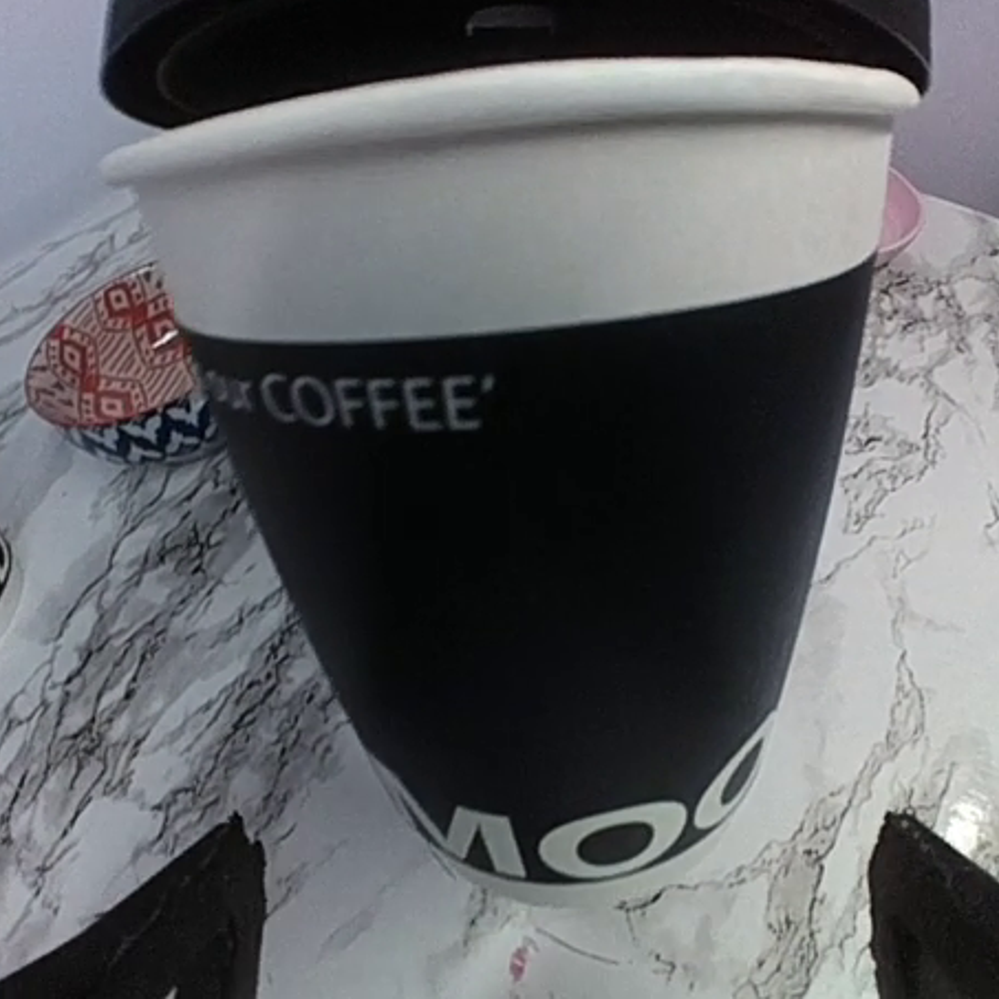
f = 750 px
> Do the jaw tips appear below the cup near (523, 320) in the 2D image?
Yes.
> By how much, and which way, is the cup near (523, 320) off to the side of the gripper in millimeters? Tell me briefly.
Around 3 mm to the left.
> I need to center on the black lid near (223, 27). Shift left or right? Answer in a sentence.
For the black lid near (223, 27), it's left.
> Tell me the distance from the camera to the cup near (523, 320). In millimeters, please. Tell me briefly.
47 mm, roughly.
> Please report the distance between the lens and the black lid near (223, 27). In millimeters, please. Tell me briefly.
Somewhere near 45 mm.
